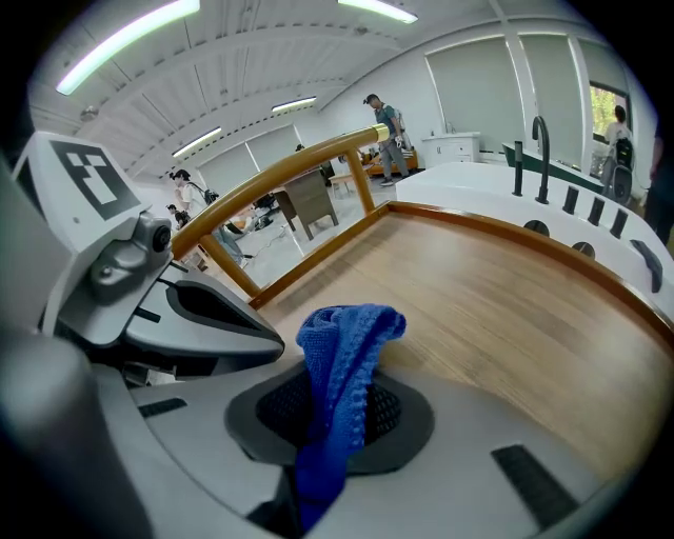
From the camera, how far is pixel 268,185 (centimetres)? approximately 17.2 cm
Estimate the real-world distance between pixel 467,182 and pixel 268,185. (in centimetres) approximately 82.3 cm
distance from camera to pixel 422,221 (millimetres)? approximately 199 mm
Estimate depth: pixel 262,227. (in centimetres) approximately 371.4 cm
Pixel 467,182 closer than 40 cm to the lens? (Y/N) N
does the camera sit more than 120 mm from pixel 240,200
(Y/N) Y
